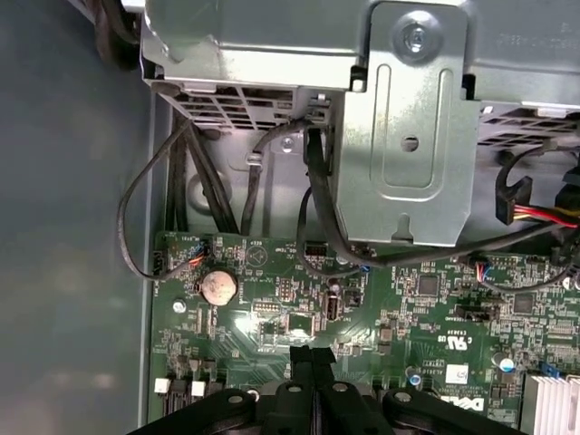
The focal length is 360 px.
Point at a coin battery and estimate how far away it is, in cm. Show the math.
Pixel: (217, 287)
Endpoints: (206, 299), (231, 274)
Apparent size = √((231 − 206)² + (299 − 274)²) = 35 px
True size ≈ 2.1 cm
Depth = focal length × true size / apparent size = 360 × 2.1 / 35 = 21.6 cm
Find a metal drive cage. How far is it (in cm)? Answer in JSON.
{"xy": [408, 118], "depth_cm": 12.5}
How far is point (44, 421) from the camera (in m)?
0.124
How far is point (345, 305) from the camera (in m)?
0.212
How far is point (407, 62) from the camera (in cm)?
12.4
